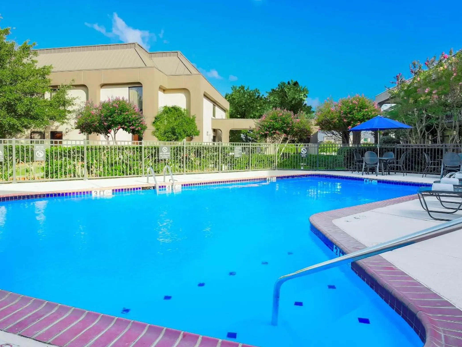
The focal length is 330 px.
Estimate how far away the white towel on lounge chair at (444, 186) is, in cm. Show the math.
Opposite edges: (431, 186), (454, 187)
Real size ≈ 39.0 cm
Apparent size = √((454 - 431)² + (187 - 186)²) = 23 px
Depth = focal length × real size / apparent size = 330 × 39.0 / 23 = 559.6 cm
